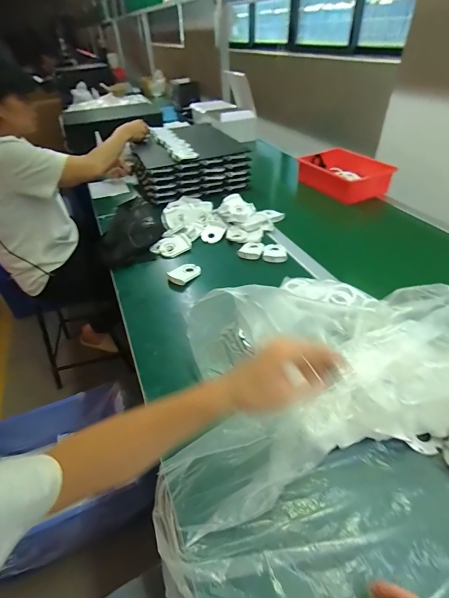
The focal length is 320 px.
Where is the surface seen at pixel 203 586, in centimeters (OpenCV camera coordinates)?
(-2.3, 31.0, 34.6)

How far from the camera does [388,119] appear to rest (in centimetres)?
151.2

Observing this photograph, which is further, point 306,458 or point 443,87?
point 443,87

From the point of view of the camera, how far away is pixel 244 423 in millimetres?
447

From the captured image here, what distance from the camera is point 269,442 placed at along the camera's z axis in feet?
1.37

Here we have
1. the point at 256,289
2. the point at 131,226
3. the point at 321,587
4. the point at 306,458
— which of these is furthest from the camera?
the point at 131,226

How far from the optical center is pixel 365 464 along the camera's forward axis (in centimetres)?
44.1

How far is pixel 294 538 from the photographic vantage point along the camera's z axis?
369mm

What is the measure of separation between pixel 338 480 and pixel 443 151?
1689mm

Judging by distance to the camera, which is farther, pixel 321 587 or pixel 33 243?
pixel 33 243

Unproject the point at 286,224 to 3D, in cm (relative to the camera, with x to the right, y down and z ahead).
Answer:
(24.1, -29.1, 125.4)

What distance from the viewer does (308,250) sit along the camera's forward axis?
129.7cm

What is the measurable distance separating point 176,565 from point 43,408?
108.3 cm

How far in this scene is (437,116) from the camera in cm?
148.6

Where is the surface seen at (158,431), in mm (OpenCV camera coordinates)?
(-78, 157, 380)

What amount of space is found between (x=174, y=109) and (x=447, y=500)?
9.020 feet

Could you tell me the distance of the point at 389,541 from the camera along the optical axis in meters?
0.36

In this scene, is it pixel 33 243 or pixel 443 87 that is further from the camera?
pixel 443 87

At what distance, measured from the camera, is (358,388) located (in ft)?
1.40

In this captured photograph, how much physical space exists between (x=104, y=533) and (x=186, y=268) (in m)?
0.88

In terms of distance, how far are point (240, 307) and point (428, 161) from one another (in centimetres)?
156.1

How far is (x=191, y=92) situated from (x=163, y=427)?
8.399 feet

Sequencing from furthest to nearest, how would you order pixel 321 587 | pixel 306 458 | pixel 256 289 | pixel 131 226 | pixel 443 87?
pixel 443 87 → pixel 131 226 → pixel 256 289 → pixel 306 458 → pixel 321 587
